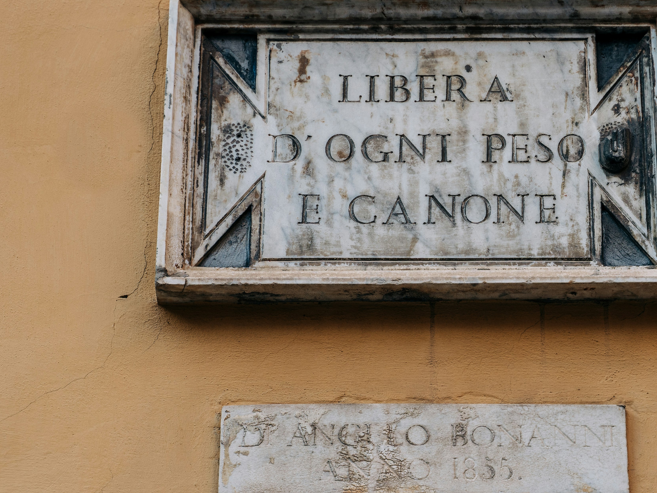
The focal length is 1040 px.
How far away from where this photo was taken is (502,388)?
2.99 m

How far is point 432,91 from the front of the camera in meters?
3.22

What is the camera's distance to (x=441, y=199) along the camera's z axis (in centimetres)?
313

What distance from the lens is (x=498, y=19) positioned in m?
3.21

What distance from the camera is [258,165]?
3198 millimetres

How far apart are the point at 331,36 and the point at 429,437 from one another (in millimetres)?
1277

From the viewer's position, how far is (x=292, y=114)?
10.6 ft

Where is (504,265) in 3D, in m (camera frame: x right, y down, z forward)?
(0.52, 0.06, 3.05)

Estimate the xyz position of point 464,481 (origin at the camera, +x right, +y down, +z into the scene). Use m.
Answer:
(0.38, 0.65, 2.90)

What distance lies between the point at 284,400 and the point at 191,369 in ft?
0.96

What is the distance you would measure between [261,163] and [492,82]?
0.76m

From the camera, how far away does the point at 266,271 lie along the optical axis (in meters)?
3.08

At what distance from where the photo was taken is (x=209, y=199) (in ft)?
10.5

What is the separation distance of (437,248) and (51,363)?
118 centimetres

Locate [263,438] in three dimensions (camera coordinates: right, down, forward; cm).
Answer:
(-18, 54, 300)

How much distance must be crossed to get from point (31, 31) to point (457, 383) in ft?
5.80

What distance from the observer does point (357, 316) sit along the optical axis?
3091 mm

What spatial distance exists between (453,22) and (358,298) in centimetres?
93
